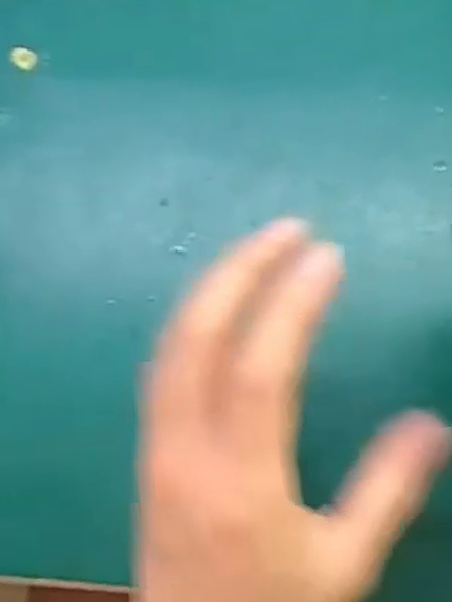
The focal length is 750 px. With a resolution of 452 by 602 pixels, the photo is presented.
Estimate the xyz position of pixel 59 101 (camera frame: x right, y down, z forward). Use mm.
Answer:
(-84, -101, 389)

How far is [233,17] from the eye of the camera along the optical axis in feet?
1.320

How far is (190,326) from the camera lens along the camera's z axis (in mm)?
237

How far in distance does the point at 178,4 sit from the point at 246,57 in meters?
0.051

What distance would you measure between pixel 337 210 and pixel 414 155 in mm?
45

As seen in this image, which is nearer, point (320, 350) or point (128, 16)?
point (320, 350)

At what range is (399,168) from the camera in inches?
13.95

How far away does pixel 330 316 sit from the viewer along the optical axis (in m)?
0.355

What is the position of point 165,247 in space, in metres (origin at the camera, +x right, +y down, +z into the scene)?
(-0.029, -0.025, 0.364)

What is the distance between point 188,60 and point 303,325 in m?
0.224

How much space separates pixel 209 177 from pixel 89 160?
6.1 cm

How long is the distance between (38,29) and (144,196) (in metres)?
0.116

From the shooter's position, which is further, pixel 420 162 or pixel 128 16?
pixel 128 16

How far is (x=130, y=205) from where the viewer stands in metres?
0.369

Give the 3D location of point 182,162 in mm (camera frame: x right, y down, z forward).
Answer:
(-21, -68, 373)

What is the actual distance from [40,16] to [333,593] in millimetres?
328

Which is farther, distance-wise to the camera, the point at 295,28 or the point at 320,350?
the point at 295,28

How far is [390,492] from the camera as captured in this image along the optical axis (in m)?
0.250

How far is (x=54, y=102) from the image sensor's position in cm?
38.9

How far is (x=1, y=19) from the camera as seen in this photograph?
416mm

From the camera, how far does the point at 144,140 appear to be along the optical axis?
37.8 centimetres
